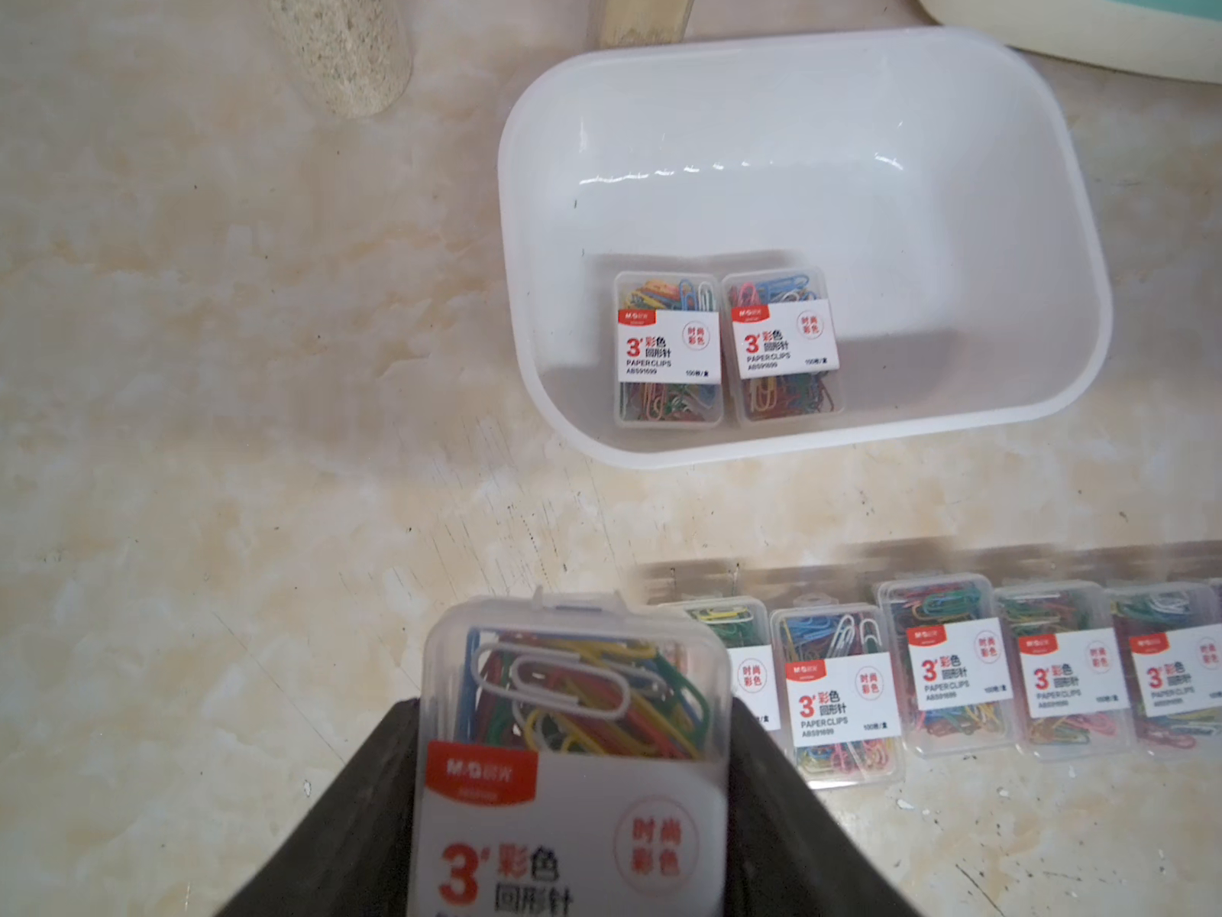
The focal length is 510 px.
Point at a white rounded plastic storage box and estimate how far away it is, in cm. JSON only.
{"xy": [872, 157], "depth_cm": 27.4}
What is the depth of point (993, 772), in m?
0.239
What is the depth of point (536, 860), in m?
0.067
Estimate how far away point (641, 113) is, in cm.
23.8
